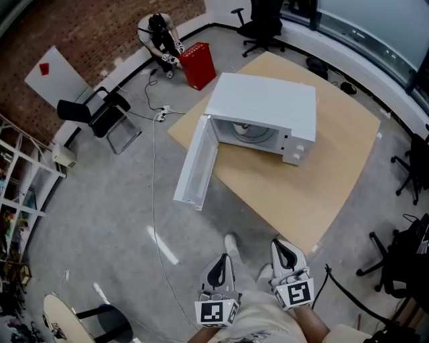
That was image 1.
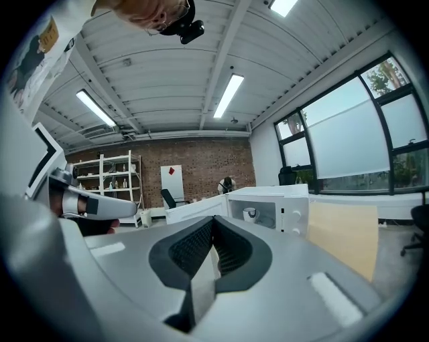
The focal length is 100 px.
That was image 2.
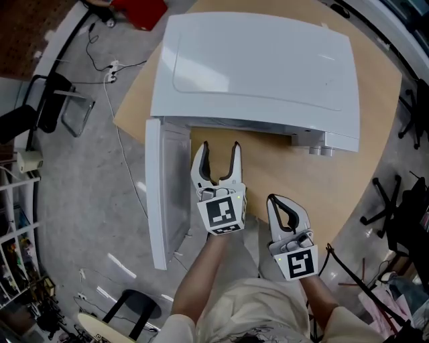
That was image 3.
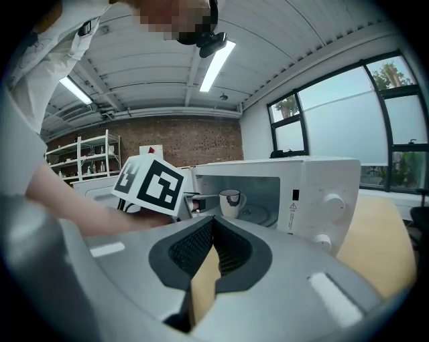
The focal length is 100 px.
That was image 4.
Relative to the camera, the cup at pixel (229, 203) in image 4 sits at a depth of 0.33 metres.
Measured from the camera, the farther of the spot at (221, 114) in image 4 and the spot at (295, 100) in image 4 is the spot at (221, 114) in image 4.
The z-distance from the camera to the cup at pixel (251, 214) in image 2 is 0.54 metres.
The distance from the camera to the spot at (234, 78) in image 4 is 1.74 metres.
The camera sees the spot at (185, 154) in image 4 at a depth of 2.82 metres.
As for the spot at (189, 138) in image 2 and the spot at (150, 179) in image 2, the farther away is the spot at (189, 138) in image 2.
